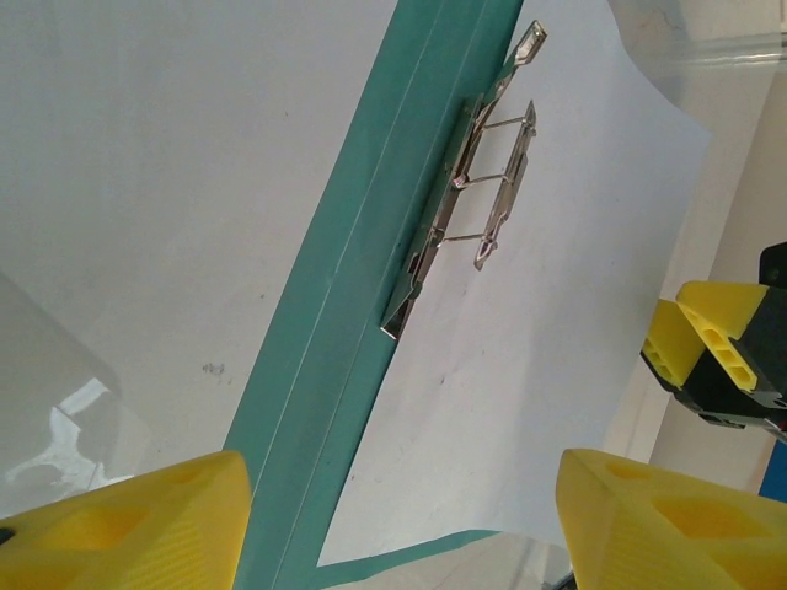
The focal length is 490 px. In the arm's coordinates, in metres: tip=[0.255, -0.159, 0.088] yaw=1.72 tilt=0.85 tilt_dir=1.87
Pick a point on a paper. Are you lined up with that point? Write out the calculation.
Paper: at (509, 374)
Where the gripper would land, going straight down: (215, 364)
Offset right in the picture ≈ 0.170 m
Offset up in the picture ≈ -0.073 m
Picture right, in the arm's axes = (cos(yaw), sin(yaw)) = (cos(1.72), sin(1.72)) = (-0.149, 0.989)
Picture up, in the arm's axes = (-sin(yaw), cos(yaw)) = (-0.989, -0.149)
Move = offset right × picture right + offset up × picture up = 0.170 × (-0.149, 0.989) + (-0.073) × (-0.989, -0.149) = (0.047, 0.179) m
Goal = tip + move = (0.255, -0.159) + (0.047, 0.179) = (0.302, 0.020) m
Length of the move = √(0.047² + 0.179²) = 0.185 m
Lined up (within 0.02 m)? 0.185 ≥ 0.02, so no
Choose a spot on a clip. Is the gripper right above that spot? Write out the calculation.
Clip: at (451, 181)
Where the gripper would land, going straight down: (215, 364)
Offset right in the picture ≈ 0.095 m
Offset up in the picture ≈ 0.043 m
Picture right, in the arm's axes = (cos(yaw), sin(yaw)) = (cos(1.72), sin(1.72)) = (-0.149, 0.989)
Picture up, in the arm's axes = (-sin(yaw), cos(yaw)) = (-0.989, -0.149)
Move = offset right × picture right + offset up × picture up = 0.095 × (-0.149, 0.989) + 0.043 × (-0.989, -0.149) = (-0.057, 0.088) m
Goal = tip + move = (0.255, -0.159) + (-0.057, 0.088) = (0.198, -0.071) m
Length of the move = √((-0.057)² + 0.088²) = 0.105 m
Lined up (within 0.02 m)? 0.105 ≥ 0.02, so no
